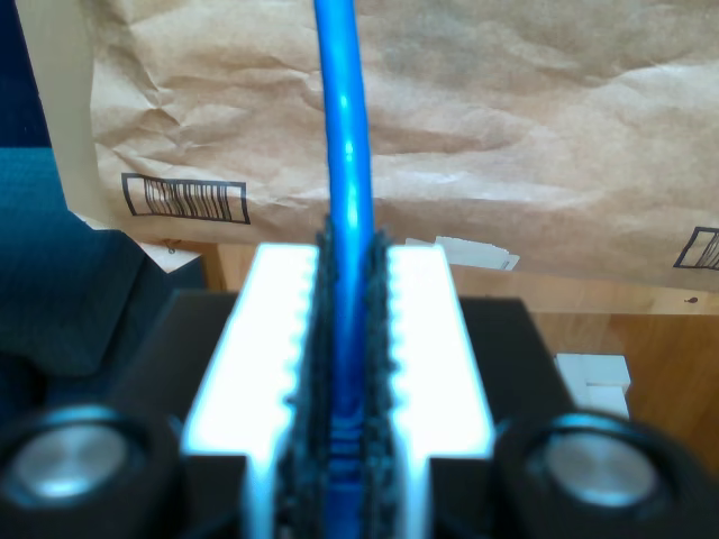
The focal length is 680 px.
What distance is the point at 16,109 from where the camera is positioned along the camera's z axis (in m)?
0.468

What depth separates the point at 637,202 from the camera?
414mm

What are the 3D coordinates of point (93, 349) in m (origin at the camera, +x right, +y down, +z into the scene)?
(-0.401, 0.121, 1.008)

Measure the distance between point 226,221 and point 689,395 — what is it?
6.277 ft

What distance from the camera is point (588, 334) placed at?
190.6cm

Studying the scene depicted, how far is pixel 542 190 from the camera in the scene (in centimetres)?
41.5

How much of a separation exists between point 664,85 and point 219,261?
1.207 ft

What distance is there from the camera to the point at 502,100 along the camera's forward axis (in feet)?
1.296

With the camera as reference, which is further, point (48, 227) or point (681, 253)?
point (48, 227)

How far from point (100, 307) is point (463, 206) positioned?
0.772m

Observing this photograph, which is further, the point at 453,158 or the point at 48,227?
the point at 48,227

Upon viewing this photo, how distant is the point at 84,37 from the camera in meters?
0.388

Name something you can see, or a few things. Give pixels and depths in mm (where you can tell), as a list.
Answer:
- brown paper mailer (504, 135): 405 mm
- cable (343, 111)

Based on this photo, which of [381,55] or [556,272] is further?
[556,272]

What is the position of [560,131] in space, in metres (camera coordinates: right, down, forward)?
(0.112, -0.079, 0.402)

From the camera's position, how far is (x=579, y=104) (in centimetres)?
39.4

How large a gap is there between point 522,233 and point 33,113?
1.109 feet

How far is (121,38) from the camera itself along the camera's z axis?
0.375 meters
